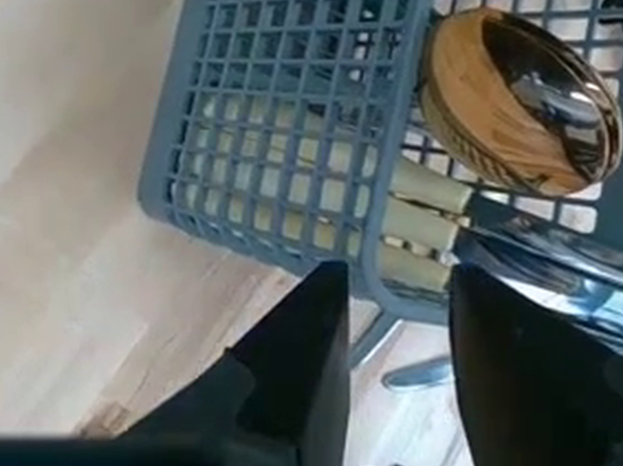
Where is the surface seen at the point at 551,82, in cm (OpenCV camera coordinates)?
(6.1, -3.8, 17.6)

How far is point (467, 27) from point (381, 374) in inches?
10.49

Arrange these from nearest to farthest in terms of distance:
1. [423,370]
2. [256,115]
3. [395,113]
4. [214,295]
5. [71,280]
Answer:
1. [395,113]
2. [256,115]
3. [71,280]
4. [214,295]
5. [423,370]

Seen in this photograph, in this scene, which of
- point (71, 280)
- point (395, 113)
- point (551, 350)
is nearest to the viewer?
point (551, 350)

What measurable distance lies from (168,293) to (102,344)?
0.109 ft

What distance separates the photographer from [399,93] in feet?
0.605

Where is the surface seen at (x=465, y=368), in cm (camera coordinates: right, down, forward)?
(2.1, 1.8, 9.7)

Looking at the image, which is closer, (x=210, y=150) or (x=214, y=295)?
(x=210, y=150)

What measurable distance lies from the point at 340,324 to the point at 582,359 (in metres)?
0.027

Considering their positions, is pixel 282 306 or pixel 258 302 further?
pixel 258 302

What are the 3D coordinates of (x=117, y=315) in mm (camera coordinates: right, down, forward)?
(-77, 32, 292)

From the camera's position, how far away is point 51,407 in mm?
282

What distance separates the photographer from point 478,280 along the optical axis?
0.097 metres

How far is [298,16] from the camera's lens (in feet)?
0.743

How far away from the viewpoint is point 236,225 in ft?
0.778

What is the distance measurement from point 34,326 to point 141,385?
0.057m

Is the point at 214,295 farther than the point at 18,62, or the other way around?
the point at 214,295

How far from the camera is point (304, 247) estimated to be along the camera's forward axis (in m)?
0.208

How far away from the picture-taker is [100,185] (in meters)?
0.276

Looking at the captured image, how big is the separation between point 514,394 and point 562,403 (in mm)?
13

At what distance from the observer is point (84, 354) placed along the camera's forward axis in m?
0.286

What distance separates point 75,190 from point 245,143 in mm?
70

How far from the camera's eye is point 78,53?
0.852ft
